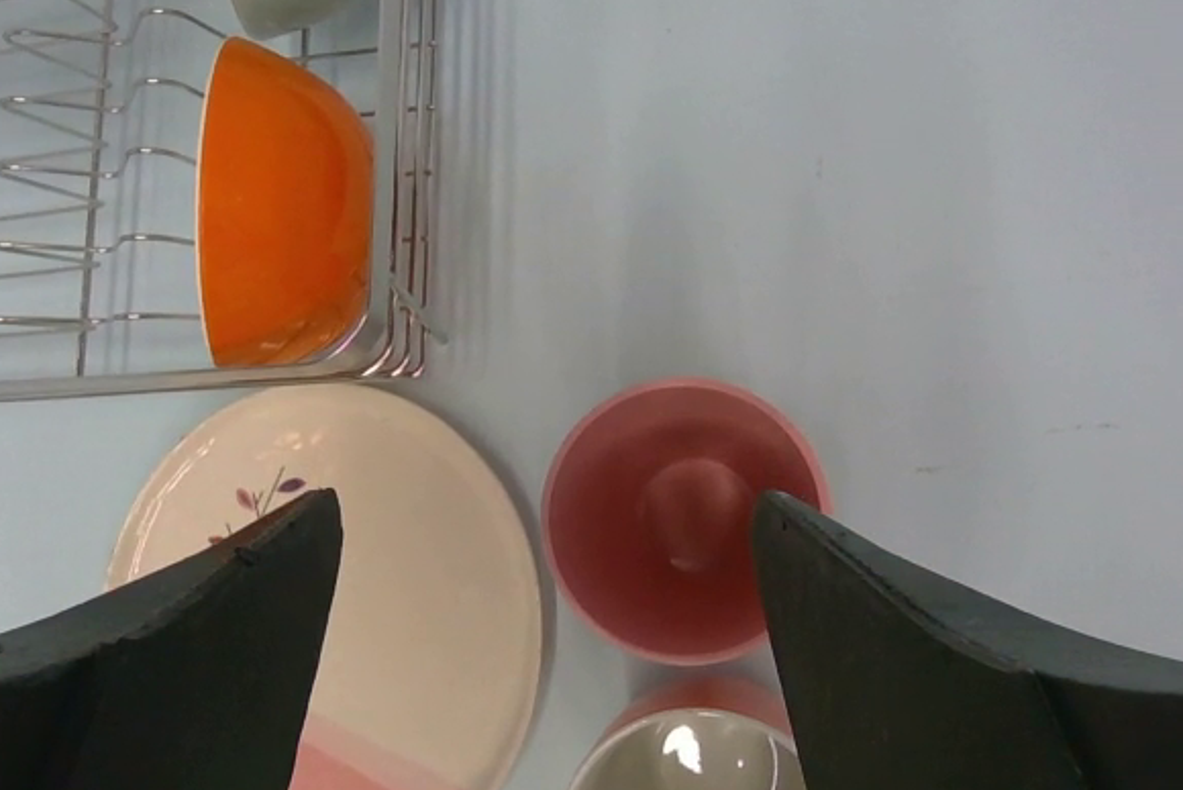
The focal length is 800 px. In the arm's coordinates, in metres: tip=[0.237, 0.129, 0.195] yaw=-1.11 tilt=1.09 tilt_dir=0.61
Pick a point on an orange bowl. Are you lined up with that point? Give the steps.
Orange bowl: at (284, 176)
Spot straight below the gripper: (666, 540)
Error right in the image ≈ -0.094 m
Error up in the image ≈ 0.103 m
Image right, in the arm's axes = (cos(yaw), sin(yaw)) = (cos(-1.11), sin(-1.11)) = (0.445, -0.896)
Image up, in the arm's axes = (-sin(yaw), cos(yaw)) = (0.896, 0.445)
Move = error right * image right + error up * image up = -0.094 * (0.445, -0.896) + 0.103 * (0.896, 0.445) = (0.050, 0.130) m
Goal = tip + move = (0.237, 0.129) + (0.050, 0.130) = (0.287, 0.259) m
Length of the move = sqrt(0.050^2 + 0.130^2) = 0.139 m
Lined up (within 0.02 m)? 0.139 >= 0.02, so no
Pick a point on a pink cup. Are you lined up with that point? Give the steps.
Pink cup: at (655, 482)
Spot straight below the gripper: (666, 540)
Error right in the image ≈ -0.004 m
Error up in the image ≈ 0.022 m
Image right, in the arm's axes = (cos(yaw), sin(yaw)) = (cos(-1.11), sin(-1.11)) = (0.445, -0.896)
Image up, in the arm's axes = (-sin(yaw), cos(yaw)) = (0.896, 0.445)
Move = error right * image right + error up * image up = -0.004 * (0.445, -0.896) + 0.022 * (0.896, 0.445) = (0.018, 0.013) m
Goal = tip + move = (0.237, 0.129) + (0.018, 0.013) = (0.255, 0.142) m
Length of the move = sqrt(0.018^2 + 0.013^2) = 0.022 m
Lined up (within 0.02 m)? 0.022 >= 0.02, so no
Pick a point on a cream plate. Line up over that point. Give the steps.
Cream plate: at (410, 742)
Spot straight below the gripper: (666, 540)
Error right in the image ≈ -0.108 m
Error up in the image ≈ -0.083 m
Image right, in the arm's axes = (cos(yaw), sin(yaw)) = (cos(-1.11), sin(-1.11)) = (0.445, -0.896)
Image up, in the arm's axes = (-sin(yaw), cos(yaw)) = (0.896, 0.445)
Move = error right * image right + error up * image up = -0.108 * (0.445, -0.896) + (-0.083) * (0.896, 0.445) = (-0.122, 0.060) m
Goal = tip + move = (0.237, 0.129) + (-0.122, 0.060) = (0.115, 0.189) m
Length of the move = sqrt((-0.122)^2 + 0.060^2) = 0.136 m
Lined up before moving (within 0.02 m)? 0.136 >= 0.02, so no
